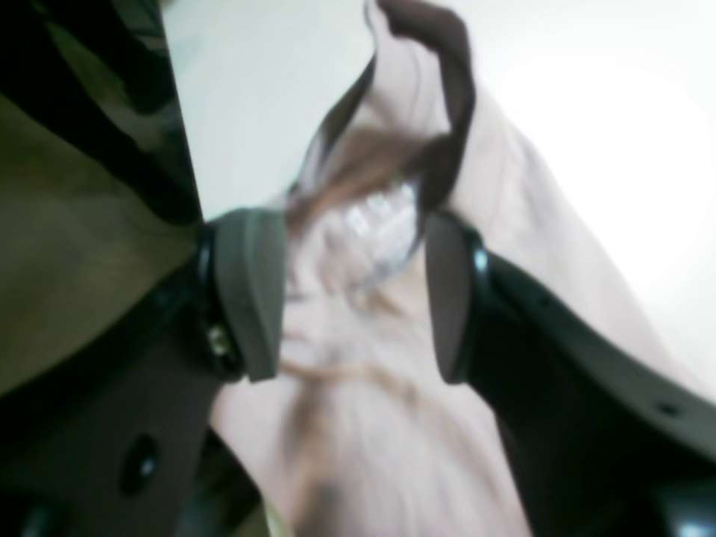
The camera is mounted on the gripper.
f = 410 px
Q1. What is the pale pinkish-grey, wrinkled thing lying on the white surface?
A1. A piece of cloth

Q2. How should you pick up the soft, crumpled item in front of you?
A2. Pinch a raised fold gently between your fingers and lift it slowly so it doesn't snag.

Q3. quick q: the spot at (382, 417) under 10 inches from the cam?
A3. yes

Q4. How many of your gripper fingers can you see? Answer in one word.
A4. Two

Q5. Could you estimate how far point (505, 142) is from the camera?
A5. 8.4 inches

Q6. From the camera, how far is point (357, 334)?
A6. 8.3 inches

